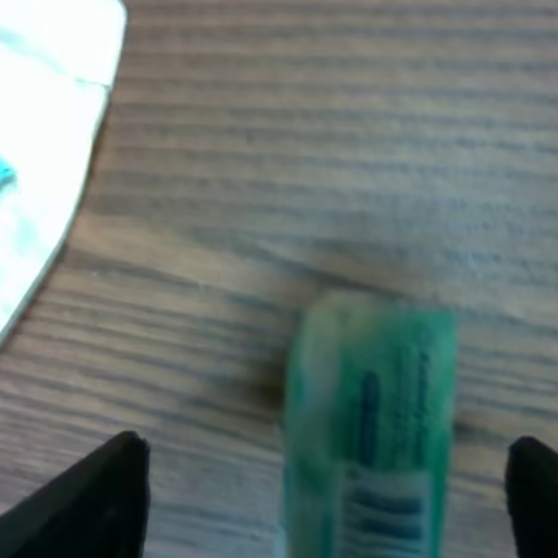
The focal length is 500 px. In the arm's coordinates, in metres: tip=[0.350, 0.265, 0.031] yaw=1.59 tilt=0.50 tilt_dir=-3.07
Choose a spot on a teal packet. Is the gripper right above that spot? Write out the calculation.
Teal packet: at (371, 369)
Spot straight below the gripper: (340, 461)
Error right in the image ≈ 0.005 m
Error up in the image ≈ 0.020 m
Image right, in the arm's axes = (cos(yaw), sin(yaw)) = (cos(1.59), sin(1.59)) = (-0.019, 1.000)
Image up, in the arm's axes = (-sin(yaw), cos(yaw)) = (-1.000, -0.019)
Move = error right × image right + error up × image up = 0.005 × (-0.019, 1.000) + 0.020 × (-1.000, -0.019) = (-0.020, 0.005) m
Target = tip + move = (0.350, 0.265) + (-0.020, 0.005) = (0.330, 0.270) m
Length of the move = √((-0.020)² + 0.005²) = 0.021 m
Lined up (within 0.02 m)? 0.021 ≥ 0.02, so no
